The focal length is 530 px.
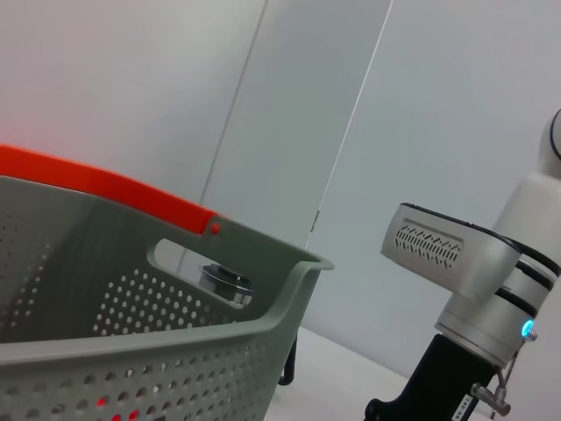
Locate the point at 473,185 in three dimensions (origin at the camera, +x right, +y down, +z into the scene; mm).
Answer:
(331, -48, 896)

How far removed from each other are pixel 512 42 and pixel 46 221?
78.3 cm

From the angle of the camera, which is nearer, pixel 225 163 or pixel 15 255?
pixel 15 255

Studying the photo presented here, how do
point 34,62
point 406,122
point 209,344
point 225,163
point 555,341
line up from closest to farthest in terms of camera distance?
point 209,344 → point 34,62 → point 225,163 → point 555,341 → point 406,122

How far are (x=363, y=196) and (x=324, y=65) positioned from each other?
0.264 m

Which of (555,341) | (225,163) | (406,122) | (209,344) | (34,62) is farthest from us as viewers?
(406,122)

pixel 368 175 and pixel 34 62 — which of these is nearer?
pixel 34 62

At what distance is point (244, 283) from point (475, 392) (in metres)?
0.265

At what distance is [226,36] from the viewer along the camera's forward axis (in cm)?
60.7

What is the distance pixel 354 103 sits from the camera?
96.8cm

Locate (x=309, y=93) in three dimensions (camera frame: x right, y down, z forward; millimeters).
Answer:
(53, -183, 809)

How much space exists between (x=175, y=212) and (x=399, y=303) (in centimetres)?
58.0

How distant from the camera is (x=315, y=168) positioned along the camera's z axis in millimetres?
900

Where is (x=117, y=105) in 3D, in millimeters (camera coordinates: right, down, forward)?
(-149, -103, 510)

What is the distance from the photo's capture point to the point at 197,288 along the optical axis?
17.59 inches

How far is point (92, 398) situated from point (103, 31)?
1.189 feet

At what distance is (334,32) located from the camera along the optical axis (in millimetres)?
813

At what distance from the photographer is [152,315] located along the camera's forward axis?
45.9cm

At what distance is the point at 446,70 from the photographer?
0.930 m

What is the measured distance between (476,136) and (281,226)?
0.360 metres

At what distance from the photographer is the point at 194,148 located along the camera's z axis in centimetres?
62.0

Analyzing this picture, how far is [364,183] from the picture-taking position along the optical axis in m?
0.977

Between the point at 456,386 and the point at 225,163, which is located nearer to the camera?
the point at 456,386
